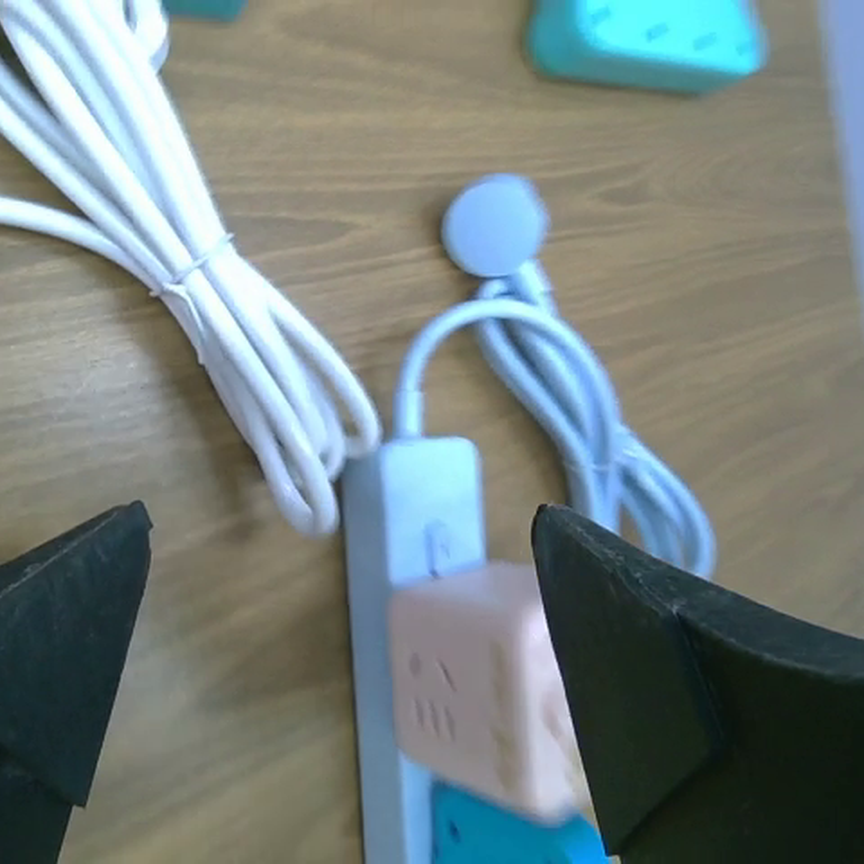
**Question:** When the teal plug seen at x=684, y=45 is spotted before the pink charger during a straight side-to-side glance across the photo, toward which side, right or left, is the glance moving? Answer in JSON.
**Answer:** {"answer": "left"}

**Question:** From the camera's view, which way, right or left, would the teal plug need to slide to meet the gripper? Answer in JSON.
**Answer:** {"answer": "left"}

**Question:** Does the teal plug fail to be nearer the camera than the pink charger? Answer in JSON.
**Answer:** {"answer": "yes"}

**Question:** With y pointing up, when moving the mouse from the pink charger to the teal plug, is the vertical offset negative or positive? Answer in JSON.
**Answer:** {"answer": "positive"}

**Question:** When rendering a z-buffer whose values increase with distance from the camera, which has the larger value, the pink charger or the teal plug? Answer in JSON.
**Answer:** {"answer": "the teal plug"}

